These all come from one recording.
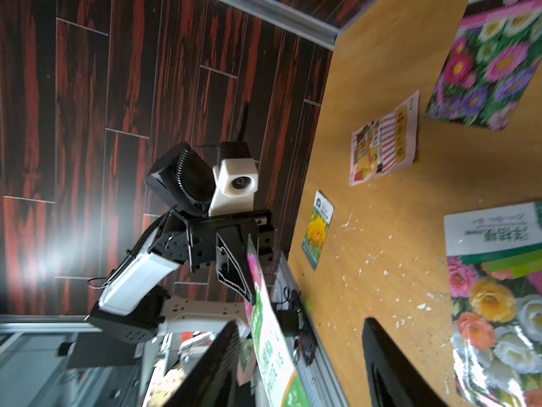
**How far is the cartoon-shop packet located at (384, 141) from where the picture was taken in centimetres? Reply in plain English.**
The camera is 38.1cm from the cartoon-shop packet located at (384, 141).

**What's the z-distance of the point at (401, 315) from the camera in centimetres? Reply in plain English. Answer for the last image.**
It's roughly 29.6cm from the lens.

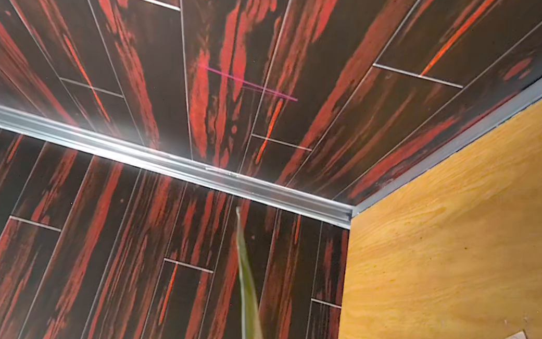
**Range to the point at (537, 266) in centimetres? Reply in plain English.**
32.4cm or so.

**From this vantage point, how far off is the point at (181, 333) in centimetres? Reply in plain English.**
Approximately 69.8cm.

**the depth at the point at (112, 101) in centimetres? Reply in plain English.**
59.7cm, roughly.

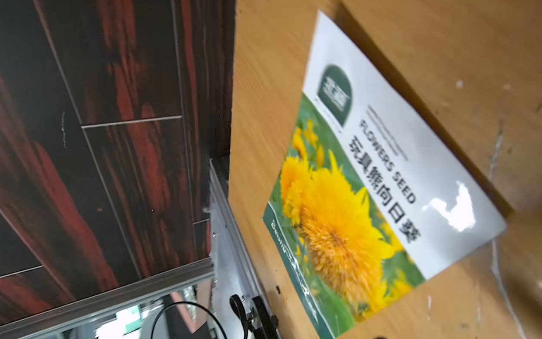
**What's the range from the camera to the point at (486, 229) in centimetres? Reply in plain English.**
Its depth is about 8.5cm.

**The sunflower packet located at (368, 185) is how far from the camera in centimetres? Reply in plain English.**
It's 13.2cm away.

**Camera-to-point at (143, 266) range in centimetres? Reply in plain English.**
The camera is 58.5cm from the point at (143, 266).

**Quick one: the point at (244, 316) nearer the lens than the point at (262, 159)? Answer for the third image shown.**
no

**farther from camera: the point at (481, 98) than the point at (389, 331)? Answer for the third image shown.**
no

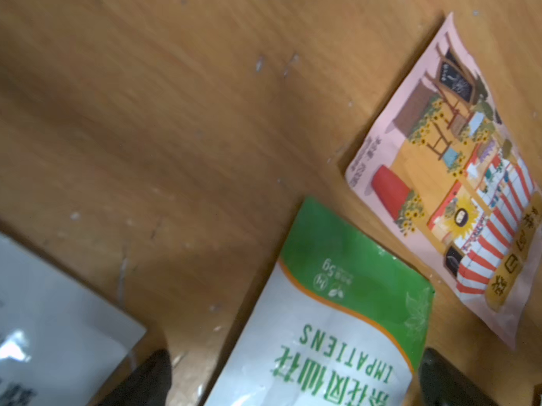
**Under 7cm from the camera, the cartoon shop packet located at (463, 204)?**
no

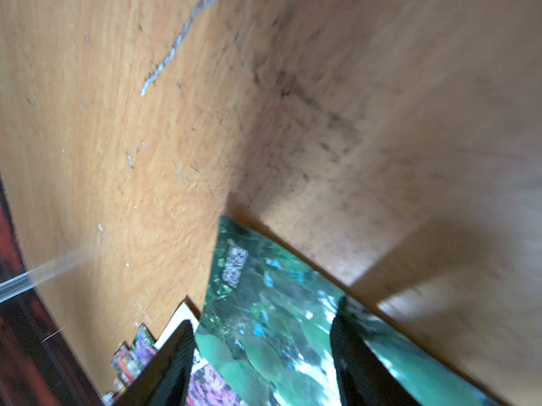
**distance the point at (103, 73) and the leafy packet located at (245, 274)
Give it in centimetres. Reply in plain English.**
About 13.9cm.

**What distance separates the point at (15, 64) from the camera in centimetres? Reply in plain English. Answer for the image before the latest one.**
8.8cm or so.

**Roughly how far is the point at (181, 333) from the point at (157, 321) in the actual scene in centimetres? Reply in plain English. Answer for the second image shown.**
~5.4cm

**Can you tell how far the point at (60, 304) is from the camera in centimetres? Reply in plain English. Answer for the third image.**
The camera is 55.9cm from the point at (60, 304).

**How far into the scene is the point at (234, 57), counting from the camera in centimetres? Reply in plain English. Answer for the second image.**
43.8cm.

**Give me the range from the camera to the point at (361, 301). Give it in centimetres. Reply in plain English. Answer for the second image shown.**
Looks like 62.9cm.

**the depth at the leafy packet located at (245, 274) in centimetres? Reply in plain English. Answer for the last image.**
The depth is 11.6cm.

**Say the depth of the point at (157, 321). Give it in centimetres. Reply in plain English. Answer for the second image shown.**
69.5cm.

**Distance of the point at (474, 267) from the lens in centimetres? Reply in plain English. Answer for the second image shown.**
The camera is 39.6cm from the point at (474, 267).

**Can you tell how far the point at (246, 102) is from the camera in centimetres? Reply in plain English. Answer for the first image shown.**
Around 74.9cm.

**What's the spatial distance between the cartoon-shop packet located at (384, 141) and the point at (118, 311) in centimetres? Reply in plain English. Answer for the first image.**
About 55.0cm.

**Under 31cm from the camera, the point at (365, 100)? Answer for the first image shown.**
no

